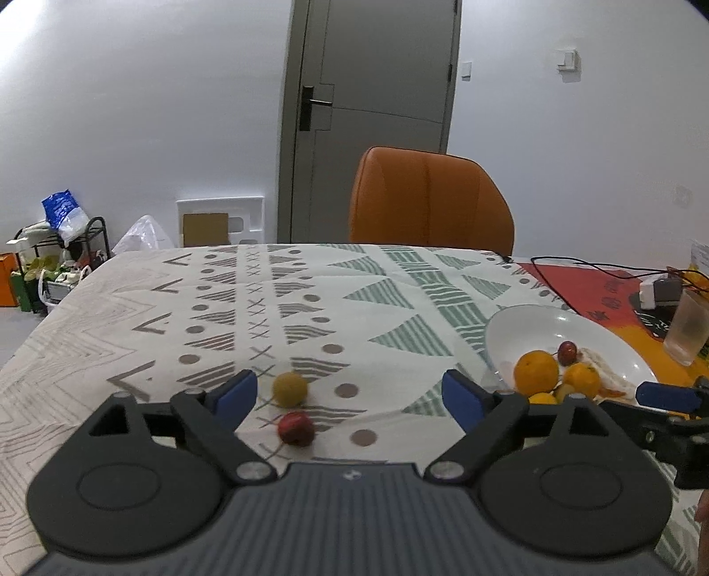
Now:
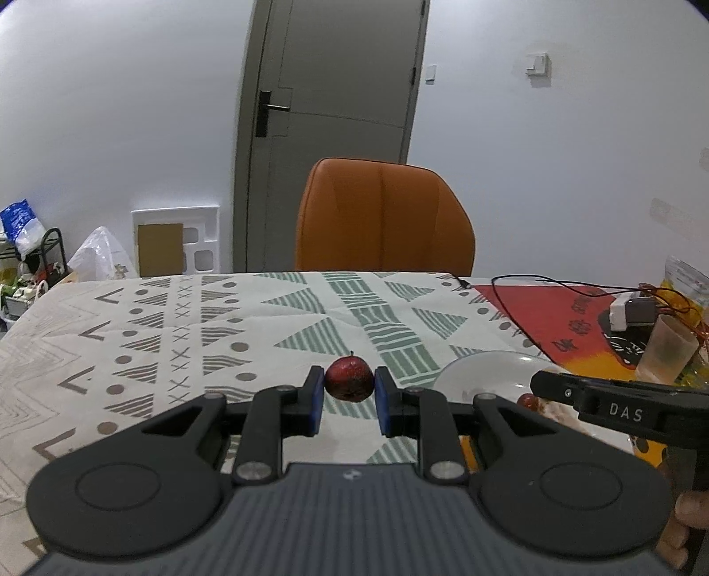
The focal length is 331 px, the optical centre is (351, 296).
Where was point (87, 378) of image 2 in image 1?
[164, 322]
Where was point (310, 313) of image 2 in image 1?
[372, 274]
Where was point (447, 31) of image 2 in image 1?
[480, 29]
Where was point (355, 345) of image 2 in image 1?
[415, 300]
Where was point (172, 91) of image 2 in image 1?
[215, 86]
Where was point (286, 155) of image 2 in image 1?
[329, 148]
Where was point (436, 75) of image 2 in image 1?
[471, 71]
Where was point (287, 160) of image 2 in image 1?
[330, 153]
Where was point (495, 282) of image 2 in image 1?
[535, 261]
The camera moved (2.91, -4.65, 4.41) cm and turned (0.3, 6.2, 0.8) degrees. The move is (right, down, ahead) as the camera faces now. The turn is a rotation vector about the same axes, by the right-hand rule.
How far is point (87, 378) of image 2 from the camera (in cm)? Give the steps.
Same point in image 1: (164, 322)
Lens distortion: too large to triangulate
Depth ≈ 23.0 cm
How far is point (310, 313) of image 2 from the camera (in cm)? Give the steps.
Same point in image 1: (372, 274)
Lens distortion: small
Corrected for the turn = (372, 274) rotated by (-0.3, -6.2, -0.8) degrees = (336, 276)
Shift in y = 276 − 313 = -37 px
Pixels from centre = 276 − 296 = -20 px
Depth = (focal length × move down − pixels from centre × move ahead) ÷ shift = (331 × (-4.65) − (-20) × 4.41) ÷ (-37) = (-1539.15 − (-88.2)) ÷ (-37) = -1450.95 ÷ (-37) = 39.2 cm
